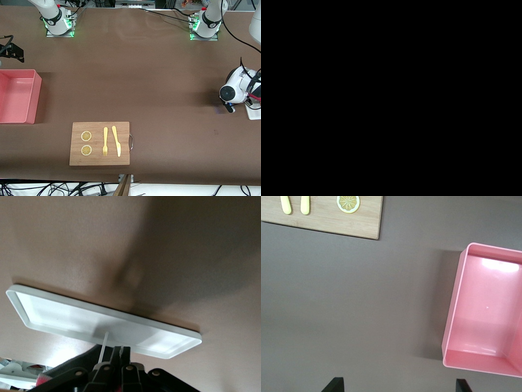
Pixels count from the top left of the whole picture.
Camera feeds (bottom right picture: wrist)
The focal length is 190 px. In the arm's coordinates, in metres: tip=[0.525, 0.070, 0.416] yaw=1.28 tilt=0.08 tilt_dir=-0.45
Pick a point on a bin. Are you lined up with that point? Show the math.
Bin: pixel (452, 317)
Going straight down, the gripper lands at: (410, 305)
Gap right in the picture ≈ 0.109 m
Gap up in the picture ≈ -0.018 m
Picture right, in the arm's axes = (cos(yaw), sin(yaw)) = (cos(1.28), sin(1.28)) = (0.287, 0.958)
Picture up, in the arm's axes = (-sin(yaw), cos(yaw)) = (-0.958, 0.287)
Move = gap right · picture right + gap up · picture up = 0.109 · (0.287, 0.958) + (-0.018) · (-0.958, 0.287) = (0.049, 0.099) m
Goal = tip + move = (0.525, 0.070) + (0.049, 0.099) = (0.574, 0.169) m
Length of the move = √(0.049² + 0.099²) = 0.110 m
Lined up (within 0.02 m)? 0.110 ≥ 0.02, so no
